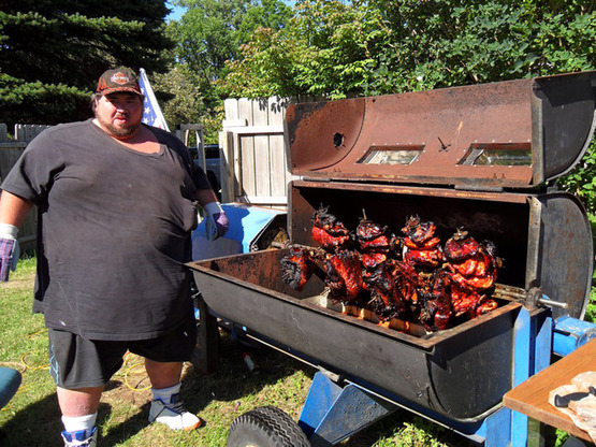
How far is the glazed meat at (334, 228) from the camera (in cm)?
310.0
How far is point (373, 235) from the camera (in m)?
2.898
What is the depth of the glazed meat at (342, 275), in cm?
272.7
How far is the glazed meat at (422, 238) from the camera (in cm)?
264.8
